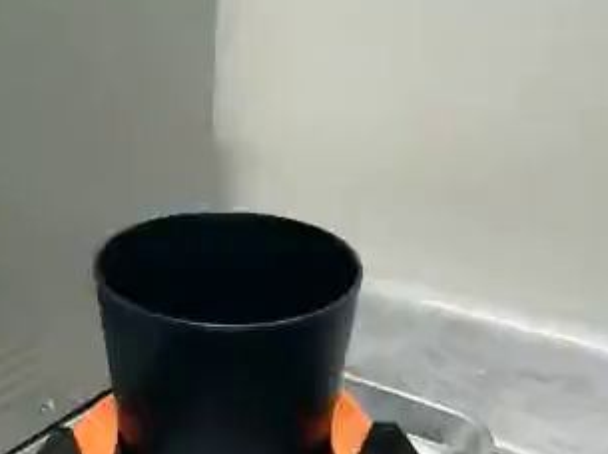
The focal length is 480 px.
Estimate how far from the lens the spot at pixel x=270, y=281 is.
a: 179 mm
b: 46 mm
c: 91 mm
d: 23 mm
a: 179 mm
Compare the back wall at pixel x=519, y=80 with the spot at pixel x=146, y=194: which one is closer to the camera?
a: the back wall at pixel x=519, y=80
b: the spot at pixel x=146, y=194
b: the spot at pixel x=146, y=194
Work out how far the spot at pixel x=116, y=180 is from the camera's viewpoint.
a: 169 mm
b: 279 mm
b: 279 mm
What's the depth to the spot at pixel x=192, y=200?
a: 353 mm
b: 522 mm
a: 353 mm
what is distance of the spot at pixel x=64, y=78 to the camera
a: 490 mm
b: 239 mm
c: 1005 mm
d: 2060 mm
b: 239 mm
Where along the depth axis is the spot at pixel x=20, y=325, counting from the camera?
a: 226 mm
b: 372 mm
a: 226 mm
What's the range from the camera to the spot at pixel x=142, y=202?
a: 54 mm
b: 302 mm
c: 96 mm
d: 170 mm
b: 302 mm
